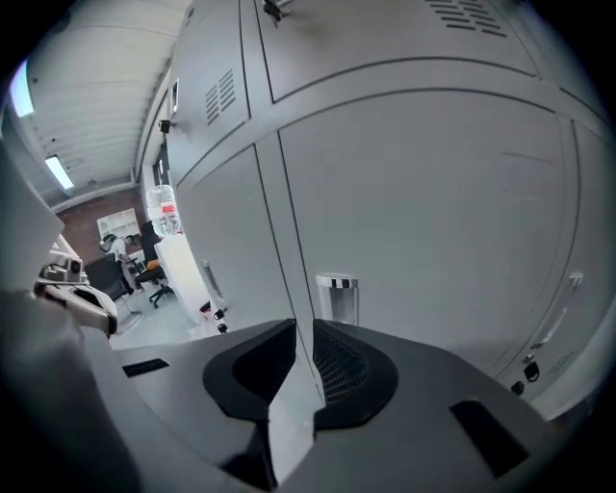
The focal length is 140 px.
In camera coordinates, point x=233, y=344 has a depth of 0.063 m.
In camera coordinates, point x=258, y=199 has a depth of 0.143 m.
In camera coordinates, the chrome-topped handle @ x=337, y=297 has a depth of 0.139 m.
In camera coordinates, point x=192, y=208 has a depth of 0.223 m.
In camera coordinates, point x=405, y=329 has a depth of 0.116 m.
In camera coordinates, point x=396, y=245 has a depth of 0.098 m.
